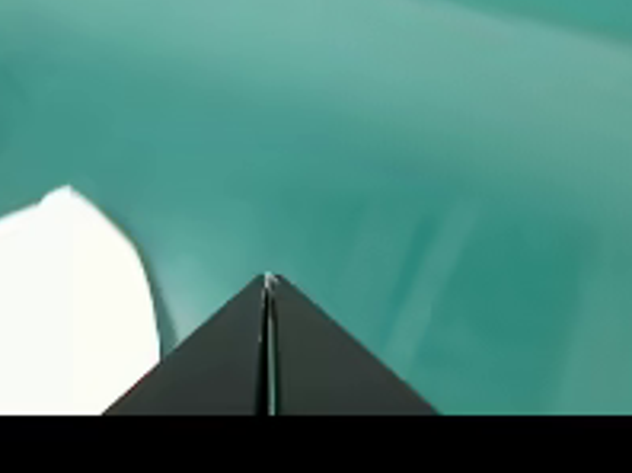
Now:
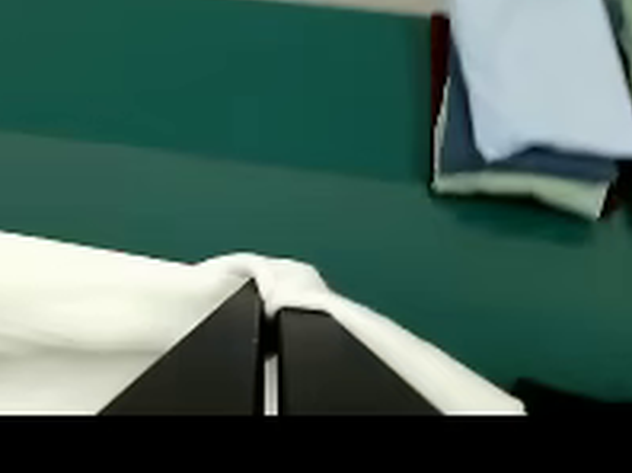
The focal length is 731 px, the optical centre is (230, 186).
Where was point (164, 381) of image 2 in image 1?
on the gripper
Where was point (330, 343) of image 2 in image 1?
on the gripper
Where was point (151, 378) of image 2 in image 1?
on the gripper
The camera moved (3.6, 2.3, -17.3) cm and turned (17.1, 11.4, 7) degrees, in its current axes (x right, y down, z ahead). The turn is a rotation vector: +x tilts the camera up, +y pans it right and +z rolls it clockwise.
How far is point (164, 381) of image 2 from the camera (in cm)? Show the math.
Same point in image 1: it moves with the camera, so can't triangulate
Depth by eye ~ 11.3 cm
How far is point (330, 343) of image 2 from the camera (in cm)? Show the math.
Same point in image 1: it moves with the camera, so can't triangulate
Depth by eye ~ 12.6 cm
